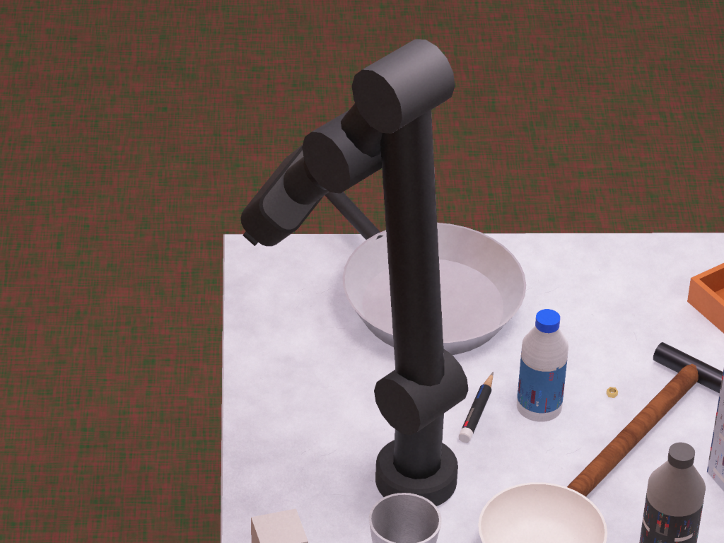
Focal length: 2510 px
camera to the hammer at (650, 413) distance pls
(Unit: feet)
About 10.3 feet.
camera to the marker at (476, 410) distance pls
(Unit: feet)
About 10.3 feet.
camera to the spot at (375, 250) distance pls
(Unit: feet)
About 11.0 feet.
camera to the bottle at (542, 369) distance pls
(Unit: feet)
About 10.1 feet.
